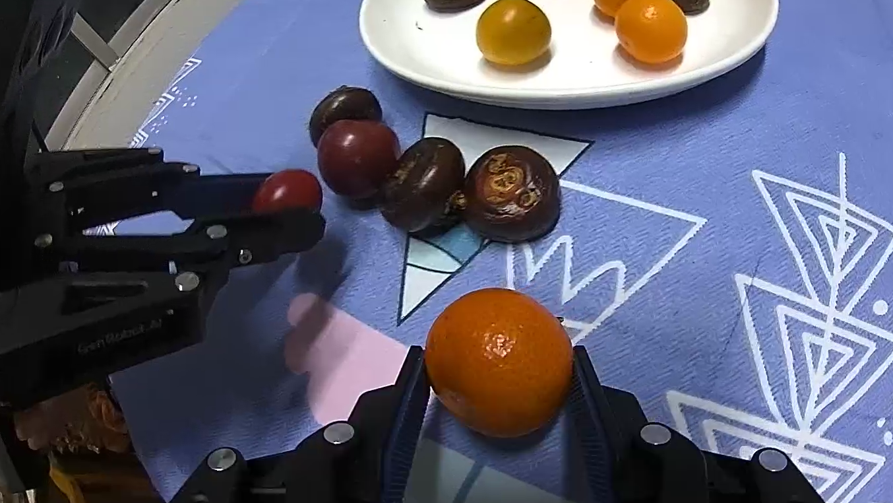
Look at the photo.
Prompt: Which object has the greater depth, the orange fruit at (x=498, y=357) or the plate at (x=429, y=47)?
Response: Seen from the camera, of the orange fruit at (x=498, y=357) and the plate at (x=429, y=47) the further one is the plate.

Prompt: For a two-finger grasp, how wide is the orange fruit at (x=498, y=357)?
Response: The estimated width of the orange fruit at (x=498, y=357) is 41 mm.

